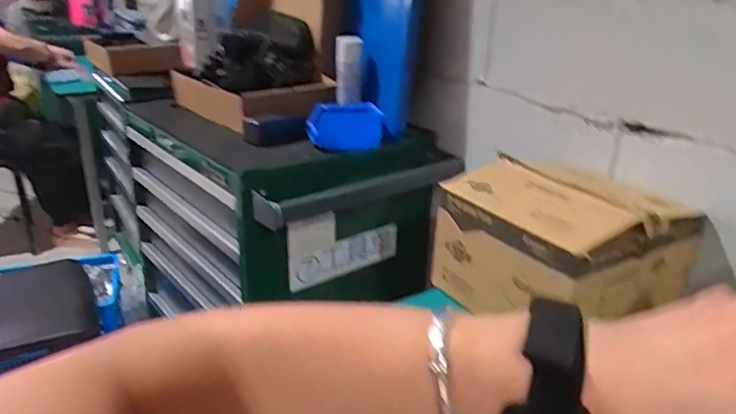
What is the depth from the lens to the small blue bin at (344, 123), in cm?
109.8
